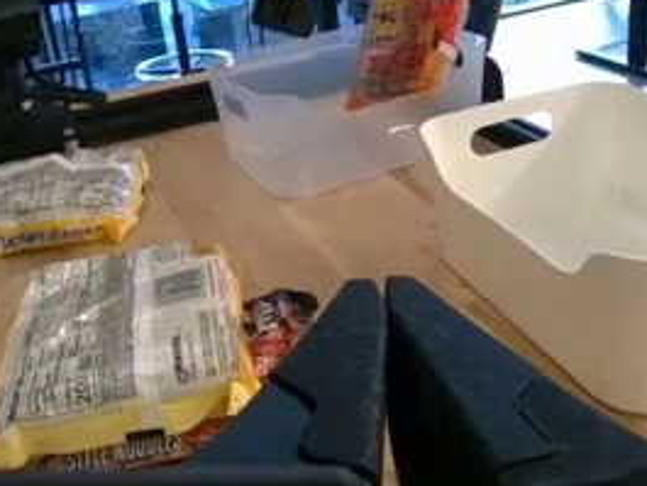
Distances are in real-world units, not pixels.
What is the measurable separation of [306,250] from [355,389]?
0.435 metres

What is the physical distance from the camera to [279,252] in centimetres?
50.9

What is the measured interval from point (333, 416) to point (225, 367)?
243mm

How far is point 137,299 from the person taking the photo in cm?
35.1

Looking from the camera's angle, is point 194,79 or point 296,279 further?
point 194,79

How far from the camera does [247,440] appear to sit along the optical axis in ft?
0.212

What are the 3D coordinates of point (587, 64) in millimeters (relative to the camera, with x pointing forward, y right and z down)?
(3375, 1135, -769)

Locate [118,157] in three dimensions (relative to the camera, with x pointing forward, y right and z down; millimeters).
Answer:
(609, -159, -66)

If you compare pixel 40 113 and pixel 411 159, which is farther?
pixel 40 113

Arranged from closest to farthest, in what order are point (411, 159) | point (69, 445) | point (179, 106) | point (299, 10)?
point (69, 445) → point (299, 10) → point (411, 159) → point (179, 106)

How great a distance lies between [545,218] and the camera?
0.495 m

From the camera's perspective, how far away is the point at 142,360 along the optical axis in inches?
12.25

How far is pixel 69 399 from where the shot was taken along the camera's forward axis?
303 mm

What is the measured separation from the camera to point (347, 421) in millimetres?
68

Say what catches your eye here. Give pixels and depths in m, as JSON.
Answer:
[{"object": "red-orange Maruchan packet", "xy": [418, 30], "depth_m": 0.576}]

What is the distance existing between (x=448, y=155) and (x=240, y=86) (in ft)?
0.600

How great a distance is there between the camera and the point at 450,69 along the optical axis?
1.982 ft

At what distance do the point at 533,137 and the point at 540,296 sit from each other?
0.493 feet
